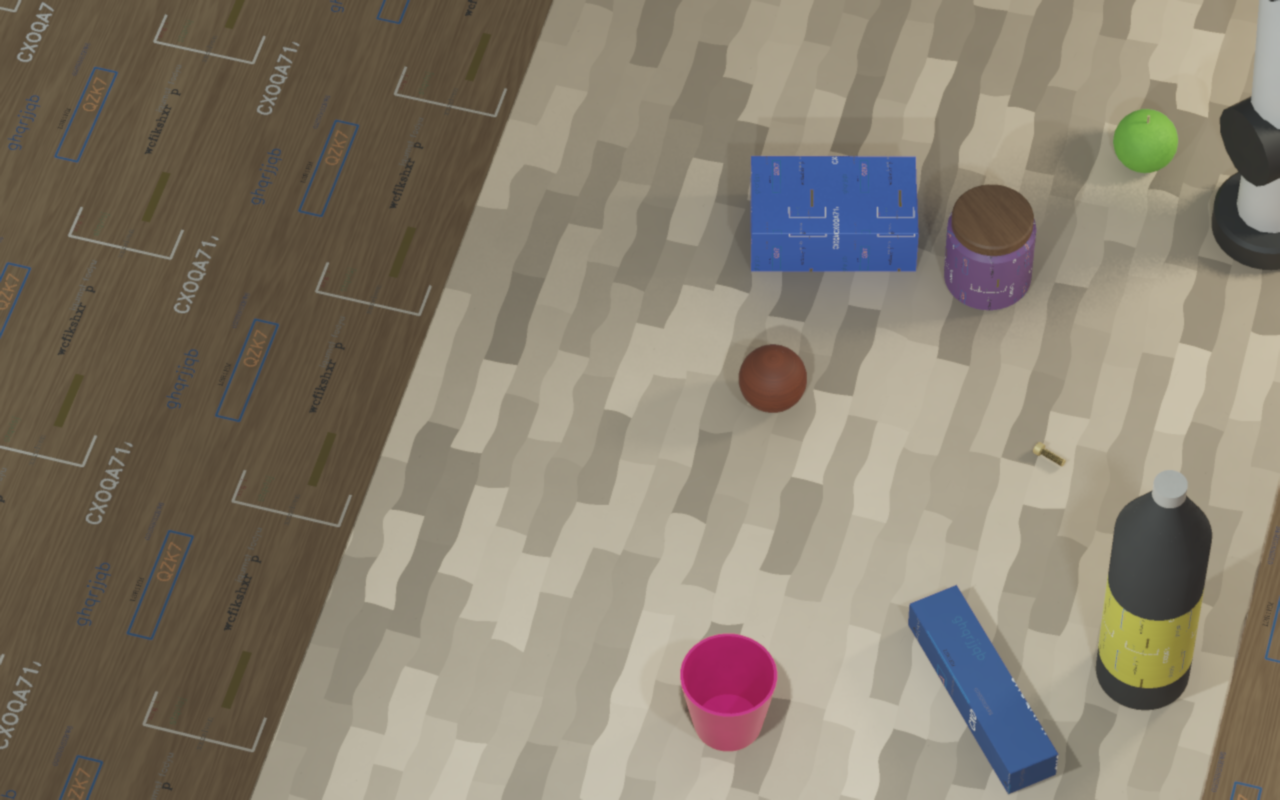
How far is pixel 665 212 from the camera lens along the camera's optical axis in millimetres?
4767

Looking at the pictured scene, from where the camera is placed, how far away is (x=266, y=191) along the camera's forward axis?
5625 millimetres

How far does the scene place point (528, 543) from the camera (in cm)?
454.0

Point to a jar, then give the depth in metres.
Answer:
[990, 247], 4.611 metres

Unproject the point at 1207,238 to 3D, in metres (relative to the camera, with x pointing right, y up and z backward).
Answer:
(0.565, 0.161, -4.744)

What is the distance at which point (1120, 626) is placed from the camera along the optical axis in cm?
433.5

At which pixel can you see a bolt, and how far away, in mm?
(1048, 454), 4584 mm

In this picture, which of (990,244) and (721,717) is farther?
(990,244)

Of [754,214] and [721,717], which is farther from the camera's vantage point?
[754,214]

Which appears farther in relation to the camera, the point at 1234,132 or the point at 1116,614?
the point at 1234,132

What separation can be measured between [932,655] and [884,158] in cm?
55.5

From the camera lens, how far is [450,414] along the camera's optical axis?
4.627m

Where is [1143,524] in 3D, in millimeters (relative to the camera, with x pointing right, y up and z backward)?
(447, -111, -4227)

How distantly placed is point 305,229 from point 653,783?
4.548 feet

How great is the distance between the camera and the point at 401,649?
4473mm

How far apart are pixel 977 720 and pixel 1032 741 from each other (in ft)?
0.181

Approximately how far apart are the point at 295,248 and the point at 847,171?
1055 millimetres

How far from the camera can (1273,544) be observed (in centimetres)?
532.8

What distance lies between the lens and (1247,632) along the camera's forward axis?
526.2cm
